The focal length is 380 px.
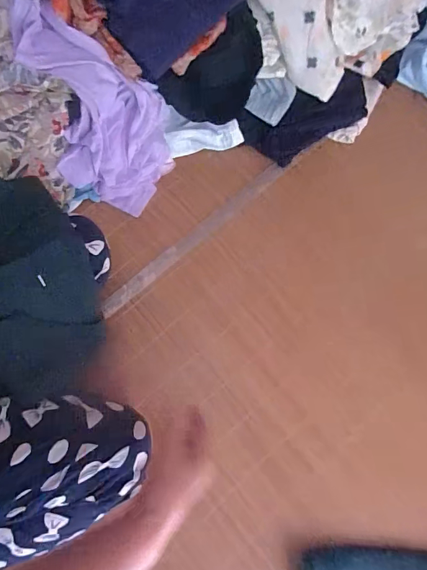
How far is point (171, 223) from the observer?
2.139 feet

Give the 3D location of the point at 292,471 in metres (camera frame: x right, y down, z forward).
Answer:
(0.101, 0.267, 0.600)

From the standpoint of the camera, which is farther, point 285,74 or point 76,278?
point 285,74

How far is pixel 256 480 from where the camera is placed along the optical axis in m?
0.585

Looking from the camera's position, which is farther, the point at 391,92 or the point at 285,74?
the point at 391,92

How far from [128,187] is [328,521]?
0.581m

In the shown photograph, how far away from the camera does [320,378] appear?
652 mm

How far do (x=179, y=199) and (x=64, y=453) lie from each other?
43.8 centimetres

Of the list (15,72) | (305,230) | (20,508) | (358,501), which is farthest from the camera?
(305,230)

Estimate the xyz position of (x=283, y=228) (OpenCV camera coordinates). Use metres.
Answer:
(0.108, -0.103, 0.702)

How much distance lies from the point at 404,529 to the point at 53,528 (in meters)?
0.487

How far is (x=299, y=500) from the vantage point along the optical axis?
0.590m

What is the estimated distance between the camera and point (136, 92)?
1.857ft

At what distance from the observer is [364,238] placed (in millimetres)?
730

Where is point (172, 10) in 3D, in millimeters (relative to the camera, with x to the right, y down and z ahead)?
(-65, -396, 527)

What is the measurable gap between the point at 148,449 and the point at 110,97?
0.522 meters

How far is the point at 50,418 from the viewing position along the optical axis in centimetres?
43.2

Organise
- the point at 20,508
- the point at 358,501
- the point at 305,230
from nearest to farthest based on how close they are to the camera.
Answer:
the point at 20,508, the point at 358,501, the point at 305,230

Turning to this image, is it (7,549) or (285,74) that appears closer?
(7,549)

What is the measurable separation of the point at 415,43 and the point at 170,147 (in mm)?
494

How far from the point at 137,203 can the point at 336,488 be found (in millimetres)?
528

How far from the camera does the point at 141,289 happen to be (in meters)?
0.613

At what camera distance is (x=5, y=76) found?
1.677 feet
